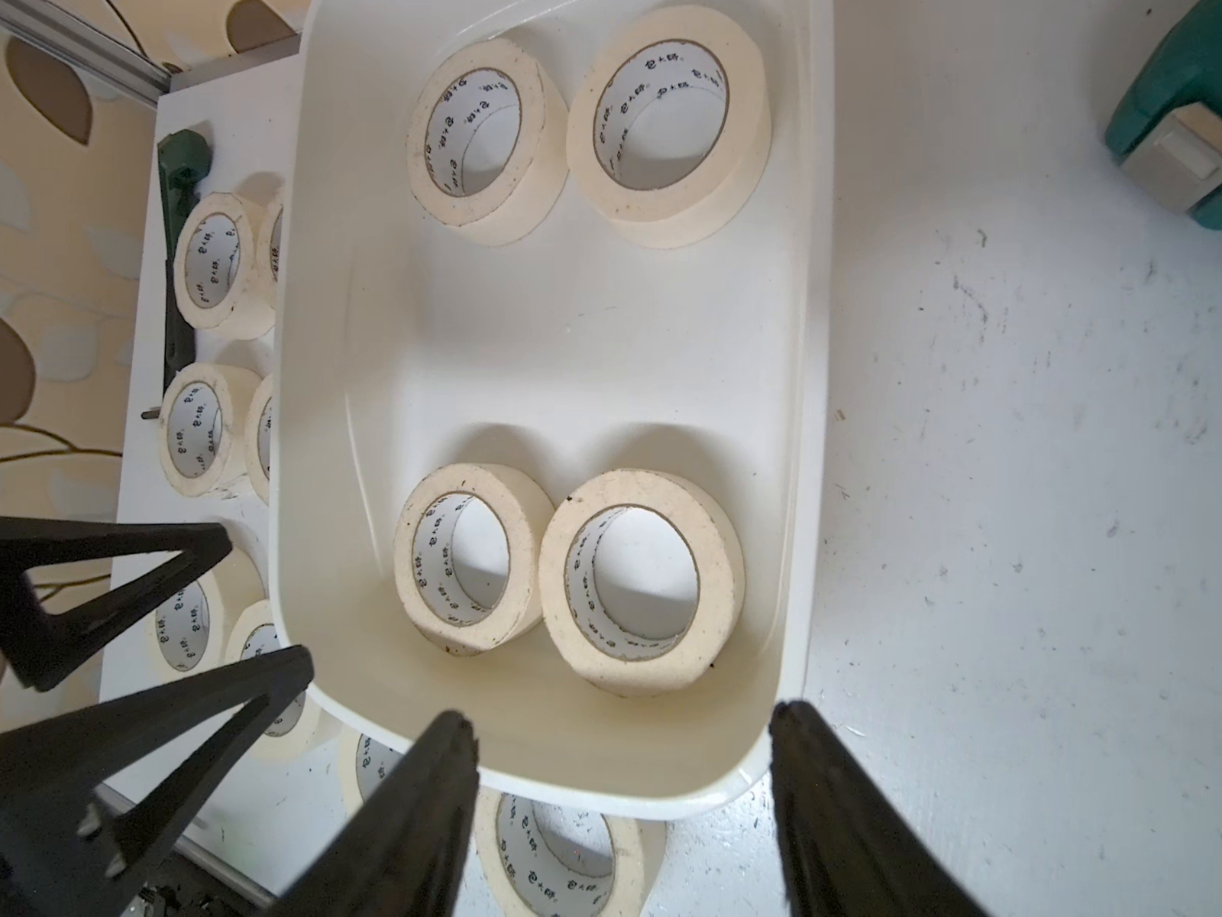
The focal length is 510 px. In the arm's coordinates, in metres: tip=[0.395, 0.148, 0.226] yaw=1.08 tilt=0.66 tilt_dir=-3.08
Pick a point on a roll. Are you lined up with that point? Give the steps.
Roll: pixel (686, 49)
Spot straight below the gripper: (755, 577)
Error right in the picture ≈ -0.030 m
Error up in the picture ≈ 0.280 m
Picture right, in the arm's axes = (cos(yaw), sin(yaw)) = (cos(1.08), sin(1.08)) = (0.471, 0.882)
Picture up, in the arm's axes = (-sin(yaw), cos(yaw)) = (-0.882, 0.471)
Move = error right × picture right + error up × picture up = -0.030 × (0.471, 0.882) + 0.280 × (-0.882, 0.471) = (-0.261, 0.105) m
New position = tip + move = (0.395, 0.148) + (-0.261, 0.105) = (0.134, 0.253) m
Length of the move = √((-0.261)² + 0.105²) = 0.281 m
Lined up (within 0.02 m)? 0.281 ≥ 0.02, so no
